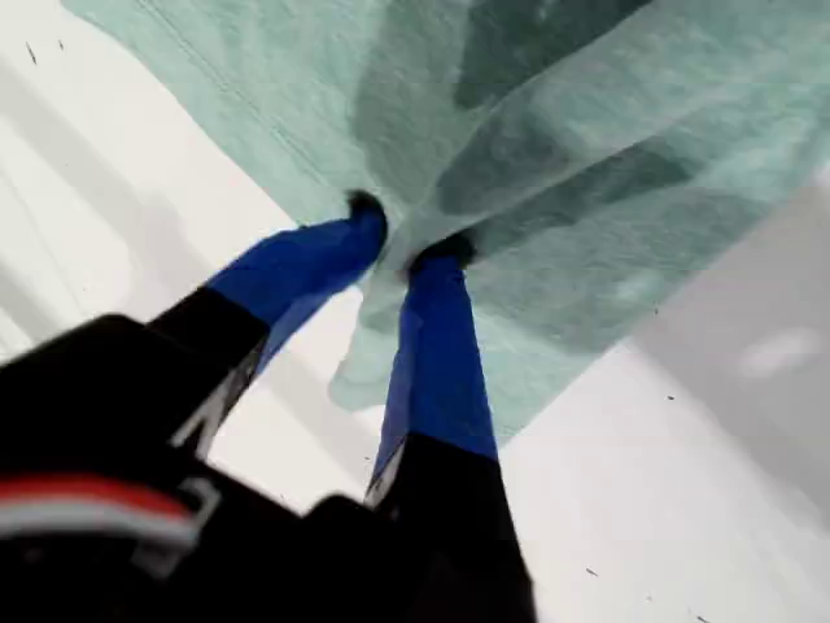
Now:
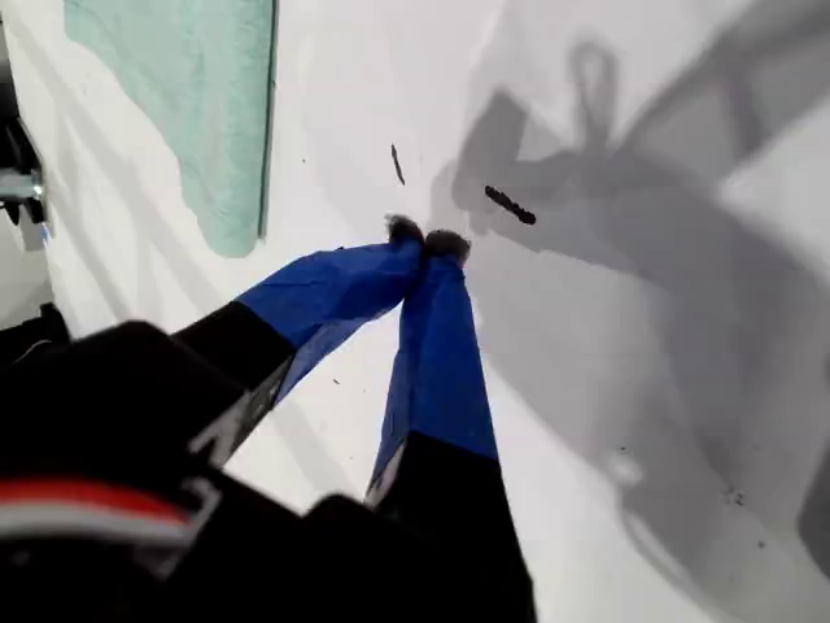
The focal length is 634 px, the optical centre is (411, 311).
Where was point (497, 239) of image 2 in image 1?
out of view
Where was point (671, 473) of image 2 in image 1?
out of view
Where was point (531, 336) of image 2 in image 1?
out of view
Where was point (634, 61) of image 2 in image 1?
out of view
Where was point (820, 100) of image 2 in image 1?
out of view
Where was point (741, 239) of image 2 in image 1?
out of view
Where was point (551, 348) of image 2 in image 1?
out of view
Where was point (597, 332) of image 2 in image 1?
out of view
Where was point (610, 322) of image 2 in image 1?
out of view
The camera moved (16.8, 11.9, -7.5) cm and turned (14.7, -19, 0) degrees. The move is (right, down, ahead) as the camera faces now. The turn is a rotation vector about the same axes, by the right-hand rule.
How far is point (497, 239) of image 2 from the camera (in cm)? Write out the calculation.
In image 1: out of view, so can't triangulate
Estimated depth ~ 17.6 cm
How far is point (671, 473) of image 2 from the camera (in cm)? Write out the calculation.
In image 1: out of view, so can't triangulate
Estimated depth ~ 15.7 cm
